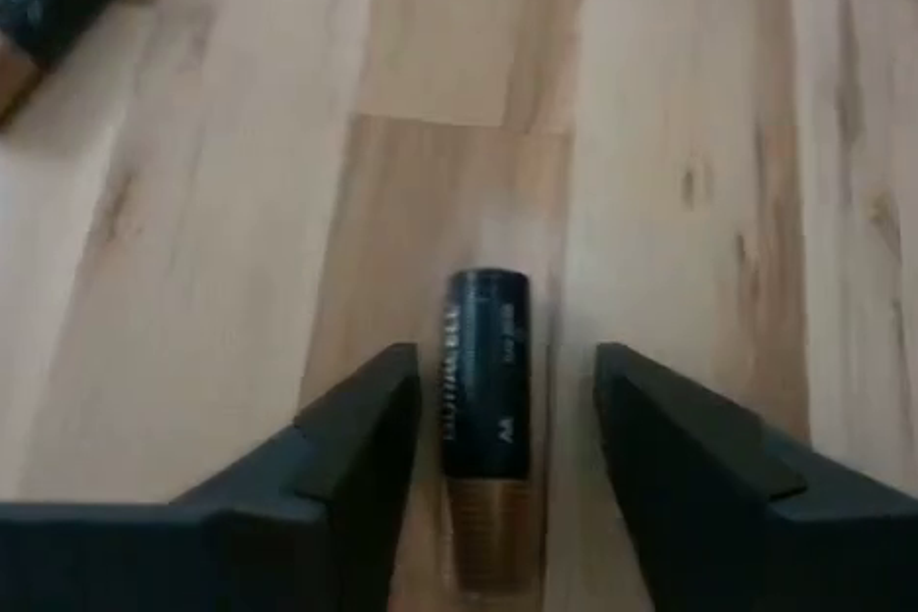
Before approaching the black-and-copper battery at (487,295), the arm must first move 0.6cm left and 2.1cm up.
